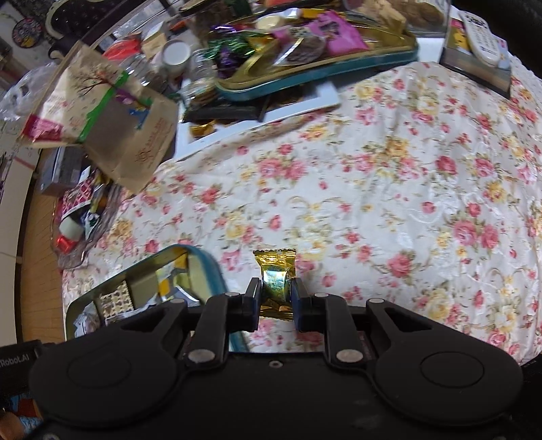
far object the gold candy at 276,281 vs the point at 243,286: point at 243,286
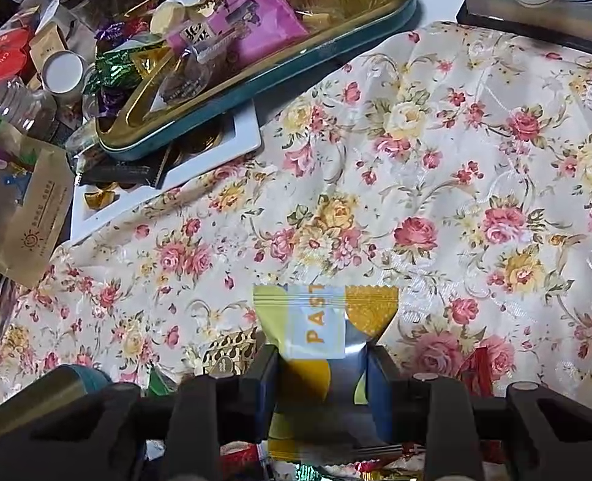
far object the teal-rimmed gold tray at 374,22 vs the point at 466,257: teal-rimmed gold tray at 374,22
